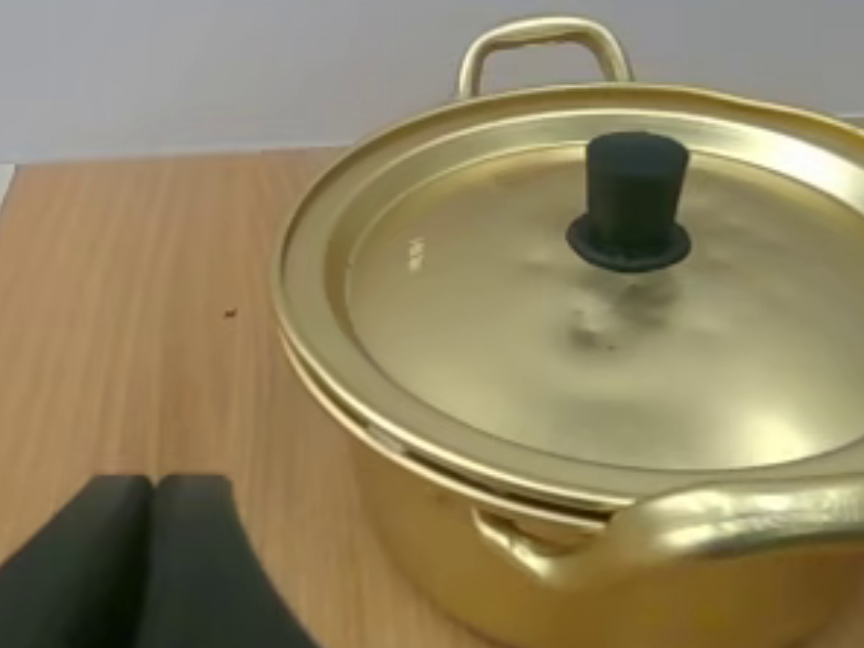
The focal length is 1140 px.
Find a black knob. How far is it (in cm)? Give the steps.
Position in the image: (628, 233)
Edges: (629, 133), (629, 271)
Apparent span = 271 - 133 = 138 px
Physical span ~ 3.1 cm
Depth = focal length * physical span / apparent span = 1140 * 3.1 / 138 = 25.6 cm
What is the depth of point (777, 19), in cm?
44.5
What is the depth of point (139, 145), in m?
0.486
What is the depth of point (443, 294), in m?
0.262
